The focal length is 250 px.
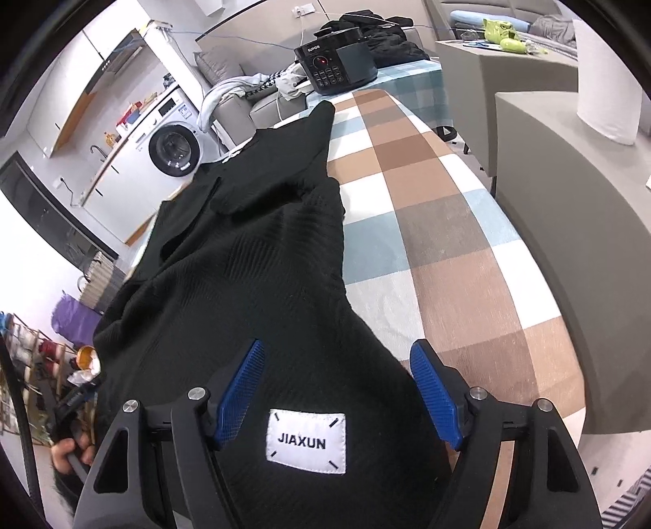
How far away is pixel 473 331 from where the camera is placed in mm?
144

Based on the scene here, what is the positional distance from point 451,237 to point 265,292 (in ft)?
0.57

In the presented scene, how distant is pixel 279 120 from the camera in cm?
150.0

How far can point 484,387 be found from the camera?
123mm

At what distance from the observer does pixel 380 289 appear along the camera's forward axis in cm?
19.1

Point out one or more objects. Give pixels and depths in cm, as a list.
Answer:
- black cooker (337, 67): 72.6 cm
- table (447, 227): 19.4 cm
- white JIAXUN label (306, 443): 13.9 cm

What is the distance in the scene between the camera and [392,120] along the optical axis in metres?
0.33

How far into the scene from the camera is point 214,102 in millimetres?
1267

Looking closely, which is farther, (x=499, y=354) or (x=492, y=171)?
(x=492, y=171)

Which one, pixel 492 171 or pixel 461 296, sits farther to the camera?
pixel 492 171

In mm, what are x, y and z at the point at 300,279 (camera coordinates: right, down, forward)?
(-30, 1, 213)

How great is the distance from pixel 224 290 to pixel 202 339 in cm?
5.9

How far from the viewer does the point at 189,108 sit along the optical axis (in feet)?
4.70

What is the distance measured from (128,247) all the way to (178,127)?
6.503ft

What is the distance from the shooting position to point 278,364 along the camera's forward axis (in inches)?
7.22

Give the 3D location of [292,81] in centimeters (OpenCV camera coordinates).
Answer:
(-28.1, -130.4, 124.6)

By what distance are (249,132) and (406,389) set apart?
6.387 feet

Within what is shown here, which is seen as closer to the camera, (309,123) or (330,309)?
(330,309)
